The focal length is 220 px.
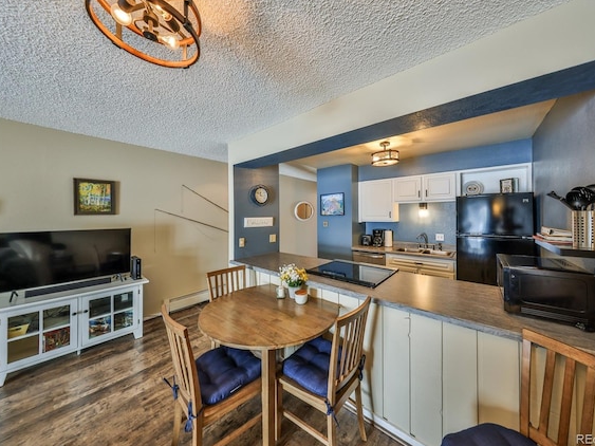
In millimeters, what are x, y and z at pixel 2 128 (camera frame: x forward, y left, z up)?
(2289, 2914, 939)

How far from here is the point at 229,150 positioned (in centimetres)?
296

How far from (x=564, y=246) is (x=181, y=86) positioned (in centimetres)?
260

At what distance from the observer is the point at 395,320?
1420 millimetres

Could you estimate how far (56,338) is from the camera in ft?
7.55

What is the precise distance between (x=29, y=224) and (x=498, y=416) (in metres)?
4.21

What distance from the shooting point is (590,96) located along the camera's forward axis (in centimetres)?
119

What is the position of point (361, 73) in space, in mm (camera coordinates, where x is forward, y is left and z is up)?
(1464, -449, 1024)

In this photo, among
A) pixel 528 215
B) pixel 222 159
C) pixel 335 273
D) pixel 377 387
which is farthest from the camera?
pixel 222 159

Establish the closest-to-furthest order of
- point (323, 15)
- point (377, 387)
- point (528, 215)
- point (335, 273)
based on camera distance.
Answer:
1. point (323, 15)
2. point (377, 387)
3. point (335, 273)
4. point (528, 215)

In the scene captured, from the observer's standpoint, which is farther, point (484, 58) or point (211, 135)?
point (211, 135)

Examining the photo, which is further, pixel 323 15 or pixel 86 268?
pixel 86 268

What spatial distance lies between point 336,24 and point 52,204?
335 centimetres

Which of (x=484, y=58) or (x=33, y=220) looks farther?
(x=33, y=220)

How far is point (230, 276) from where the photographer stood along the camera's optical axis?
2363 mm

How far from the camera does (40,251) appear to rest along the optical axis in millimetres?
2327

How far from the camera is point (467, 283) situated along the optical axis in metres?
1.64

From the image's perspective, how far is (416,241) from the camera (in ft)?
12.3

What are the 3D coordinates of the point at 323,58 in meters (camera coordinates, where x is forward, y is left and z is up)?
(1.34, -0.17, 1.02)

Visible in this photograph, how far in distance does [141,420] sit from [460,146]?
4.51 m

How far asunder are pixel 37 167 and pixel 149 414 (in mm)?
2750

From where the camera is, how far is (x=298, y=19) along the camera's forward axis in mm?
1072

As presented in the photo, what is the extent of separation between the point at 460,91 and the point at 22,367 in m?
4.19
